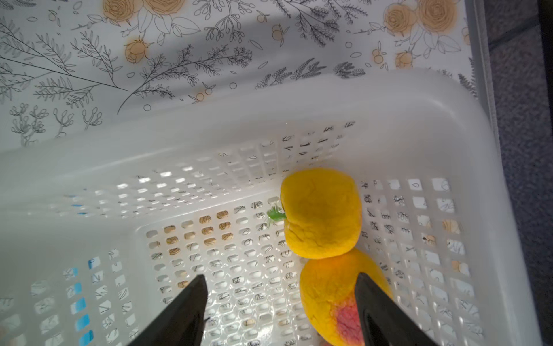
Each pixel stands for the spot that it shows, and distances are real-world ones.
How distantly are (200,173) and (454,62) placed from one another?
26.3 centimetres

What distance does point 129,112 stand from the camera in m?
0.178

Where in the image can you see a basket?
(298, 98)

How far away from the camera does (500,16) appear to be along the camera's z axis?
0.671 feet

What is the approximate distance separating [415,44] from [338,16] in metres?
0.082

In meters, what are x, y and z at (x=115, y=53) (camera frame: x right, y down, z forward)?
(-0.151, -0.103, 0.177)

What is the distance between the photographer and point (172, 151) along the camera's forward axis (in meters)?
0.086

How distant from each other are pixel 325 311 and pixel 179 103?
0.654ft

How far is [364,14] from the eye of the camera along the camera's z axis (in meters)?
0.192

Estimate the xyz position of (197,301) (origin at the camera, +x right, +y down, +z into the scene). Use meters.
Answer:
(-0.036, 0.052, 0.085)

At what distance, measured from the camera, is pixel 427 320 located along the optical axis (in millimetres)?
132

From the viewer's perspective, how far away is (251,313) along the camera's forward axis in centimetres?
18.4

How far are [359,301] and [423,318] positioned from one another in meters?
0.082

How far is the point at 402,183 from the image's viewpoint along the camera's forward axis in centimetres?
12.5

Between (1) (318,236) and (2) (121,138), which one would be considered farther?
(1) (318,236)

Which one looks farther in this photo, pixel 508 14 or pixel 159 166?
pixel 508 14

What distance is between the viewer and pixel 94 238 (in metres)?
0.141

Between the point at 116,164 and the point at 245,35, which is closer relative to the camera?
the point at 116,164
